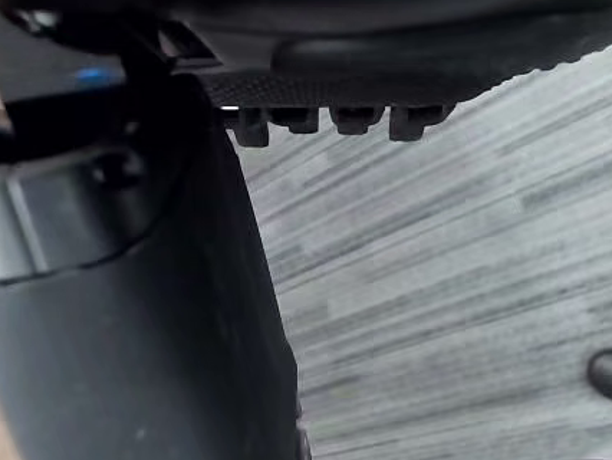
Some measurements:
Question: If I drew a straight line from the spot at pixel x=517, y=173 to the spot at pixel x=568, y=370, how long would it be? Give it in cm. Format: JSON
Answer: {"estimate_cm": 25.7}

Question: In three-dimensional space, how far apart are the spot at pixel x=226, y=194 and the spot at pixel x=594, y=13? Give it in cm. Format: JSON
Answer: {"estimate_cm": 5.0}

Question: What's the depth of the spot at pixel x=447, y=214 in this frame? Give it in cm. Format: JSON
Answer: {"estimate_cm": 63.2}

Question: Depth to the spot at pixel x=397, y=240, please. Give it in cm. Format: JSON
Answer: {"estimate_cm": 66.8}

